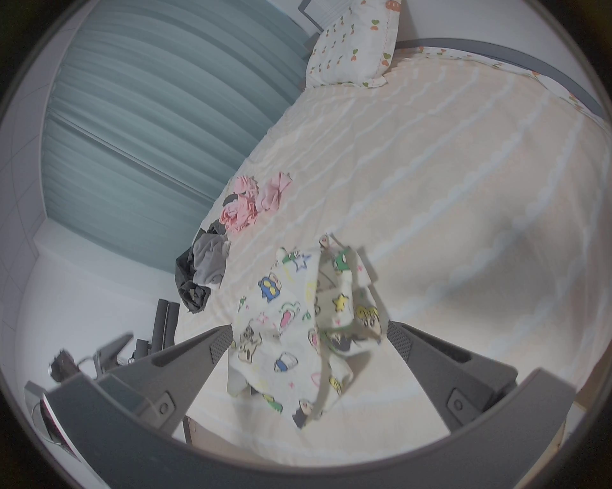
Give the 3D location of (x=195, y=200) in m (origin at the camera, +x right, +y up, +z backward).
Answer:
(-1.133, 0.464, -1.479)

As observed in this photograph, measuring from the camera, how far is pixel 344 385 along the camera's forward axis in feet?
0.483

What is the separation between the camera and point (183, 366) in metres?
0.046

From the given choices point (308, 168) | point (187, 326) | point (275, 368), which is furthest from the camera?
point (187, 326)

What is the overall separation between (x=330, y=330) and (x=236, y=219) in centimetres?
50.2

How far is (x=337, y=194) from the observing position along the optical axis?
0.285 metres

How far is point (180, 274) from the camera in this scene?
0.611 metres

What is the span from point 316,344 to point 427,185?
0.233 m

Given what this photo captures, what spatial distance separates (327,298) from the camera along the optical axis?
18.6 cm

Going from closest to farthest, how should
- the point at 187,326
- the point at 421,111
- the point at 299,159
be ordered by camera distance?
the point at 421,111
the point at 299,159
the point at 187,326

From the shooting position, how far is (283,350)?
0.631 feet

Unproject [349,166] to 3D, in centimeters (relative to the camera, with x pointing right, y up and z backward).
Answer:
(8.2, 14.9, -29.0)

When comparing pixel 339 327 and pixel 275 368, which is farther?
pixel 275 368

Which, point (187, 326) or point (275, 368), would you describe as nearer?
point (275, 368)

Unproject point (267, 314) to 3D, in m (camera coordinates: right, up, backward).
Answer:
(-0.059, -0.106, -0.241)

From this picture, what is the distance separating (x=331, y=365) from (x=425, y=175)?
0.258m

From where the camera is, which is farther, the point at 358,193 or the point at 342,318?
the point at 358,193

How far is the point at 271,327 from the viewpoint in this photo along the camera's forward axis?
0.224 meters

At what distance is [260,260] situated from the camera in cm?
38.6

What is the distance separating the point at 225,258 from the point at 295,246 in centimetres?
37.5

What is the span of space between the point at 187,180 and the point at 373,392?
185.8 centimetres

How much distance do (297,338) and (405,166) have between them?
275 millimetres

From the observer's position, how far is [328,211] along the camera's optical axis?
0.931ft
